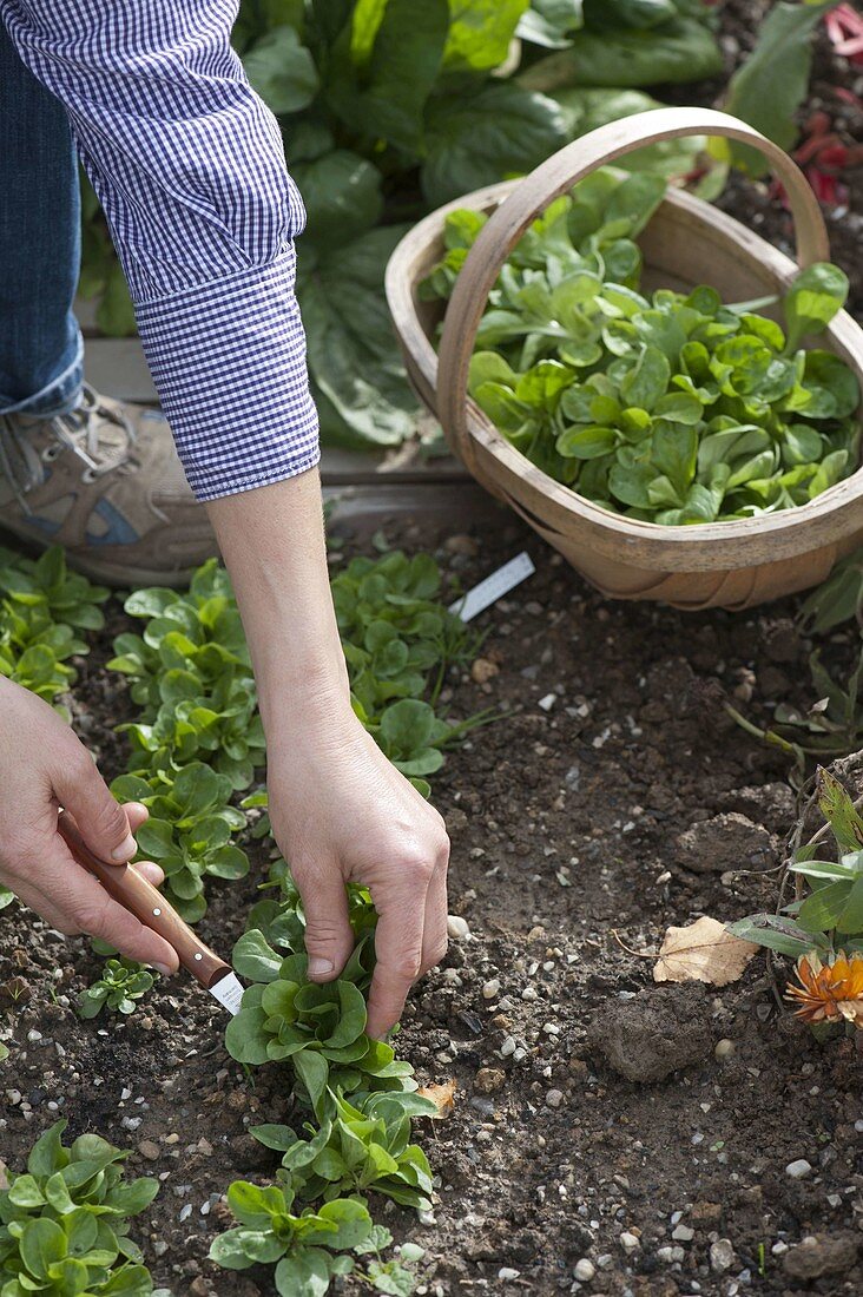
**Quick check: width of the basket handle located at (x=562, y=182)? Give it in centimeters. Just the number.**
24.0

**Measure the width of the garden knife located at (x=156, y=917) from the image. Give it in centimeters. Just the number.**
1.6

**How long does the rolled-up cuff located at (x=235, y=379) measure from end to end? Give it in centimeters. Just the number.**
11.1

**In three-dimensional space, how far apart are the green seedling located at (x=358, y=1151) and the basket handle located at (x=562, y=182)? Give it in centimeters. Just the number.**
60.8

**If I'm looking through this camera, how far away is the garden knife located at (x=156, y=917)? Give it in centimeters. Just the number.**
110.7

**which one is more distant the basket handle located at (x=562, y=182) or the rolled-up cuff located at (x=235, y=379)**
basket handle

